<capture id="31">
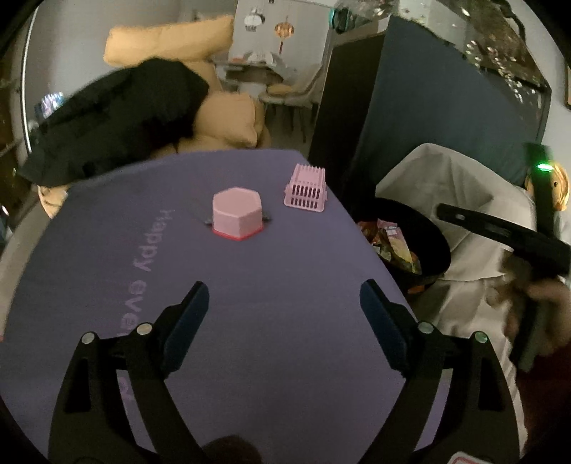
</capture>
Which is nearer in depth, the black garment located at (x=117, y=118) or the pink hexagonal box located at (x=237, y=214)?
Closer: the pink hexagonal box
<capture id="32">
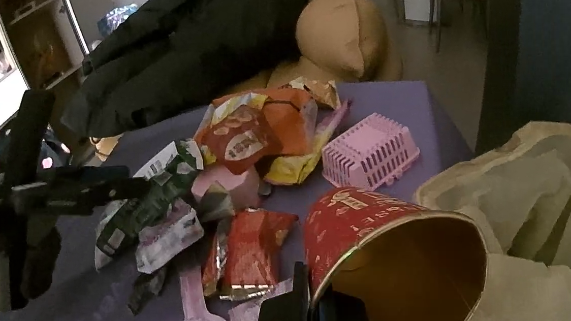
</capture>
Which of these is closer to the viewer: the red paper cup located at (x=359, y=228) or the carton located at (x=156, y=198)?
The red paper cup is the nearer one.
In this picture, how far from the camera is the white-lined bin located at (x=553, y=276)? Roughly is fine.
About 0.14 meters.
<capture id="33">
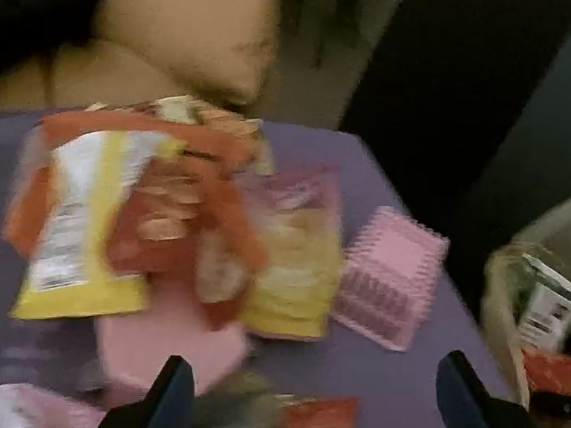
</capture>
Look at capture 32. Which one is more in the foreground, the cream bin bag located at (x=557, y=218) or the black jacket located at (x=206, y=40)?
The cream bin bag, by the look of it.
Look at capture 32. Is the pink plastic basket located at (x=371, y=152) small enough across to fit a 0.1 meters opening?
Yes
